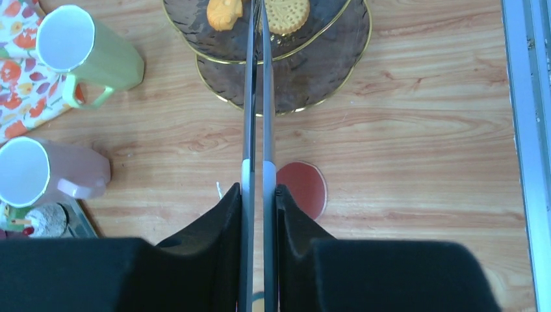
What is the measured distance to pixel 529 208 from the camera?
1.059ft

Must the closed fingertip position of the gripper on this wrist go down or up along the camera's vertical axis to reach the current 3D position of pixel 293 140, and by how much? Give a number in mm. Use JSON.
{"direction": "up", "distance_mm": 39}

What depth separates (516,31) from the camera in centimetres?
34.7

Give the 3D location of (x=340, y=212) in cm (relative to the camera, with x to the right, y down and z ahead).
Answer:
(8.8, 7.5, 36.2)

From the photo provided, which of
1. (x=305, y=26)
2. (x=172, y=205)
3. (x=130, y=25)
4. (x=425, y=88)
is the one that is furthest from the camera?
(x=130, y=25)

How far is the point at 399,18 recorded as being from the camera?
0.37 m

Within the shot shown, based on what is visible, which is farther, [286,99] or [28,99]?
[28,99]

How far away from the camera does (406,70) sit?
1.185ft

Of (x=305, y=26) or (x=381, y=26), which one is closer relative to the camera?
(x=305, y=26)

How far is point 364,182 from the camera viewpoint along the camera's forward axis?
0.36m

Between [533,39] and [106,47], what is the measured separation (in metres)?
0.53

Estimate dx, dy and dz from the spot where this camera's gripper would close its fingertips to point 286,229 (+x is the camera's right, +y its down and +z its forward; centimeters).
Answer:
(1.0, 0.3, -6.3)

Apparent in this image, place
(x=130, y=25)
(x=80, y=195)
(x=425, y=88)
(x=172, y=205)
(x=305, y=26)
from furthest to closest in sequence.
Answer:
(x=130, y=25) → (x=172, y=205) → (x=425, y=88) → (x=80, y=195) → (x=305, y=26)

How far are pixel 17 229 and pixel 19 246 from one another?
557 mm

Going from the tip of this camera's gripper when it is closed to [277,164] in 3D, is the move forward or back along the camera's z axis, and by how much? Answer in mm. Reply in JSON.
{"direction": "forward", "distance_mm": 235}

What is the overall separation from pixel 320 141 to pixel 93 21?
0.31 m

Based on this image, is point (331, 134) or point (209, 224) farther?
point (331, 134)

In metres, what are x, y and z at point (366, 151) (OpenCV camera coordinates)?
(0.122, -0.003, 0.362)

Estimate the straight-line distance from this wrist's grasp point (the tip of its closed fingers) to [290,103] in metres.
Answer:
0.23

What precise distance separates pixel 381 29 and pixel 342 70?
0.09m

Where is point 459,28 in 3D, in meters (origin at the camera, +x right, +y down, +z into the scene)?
(0.238, -0.160, 0.353)

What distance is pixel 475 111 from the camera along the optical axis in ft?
1.12

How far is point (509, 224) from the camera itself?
1.063 ft

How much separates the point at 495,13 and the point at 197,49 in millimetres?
368

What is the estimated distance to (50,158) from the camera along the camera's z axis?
0.32 m

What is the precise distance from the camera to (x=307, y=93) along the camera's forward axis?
1.173 feet

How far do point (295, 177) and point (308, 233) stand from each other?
0.29 meters
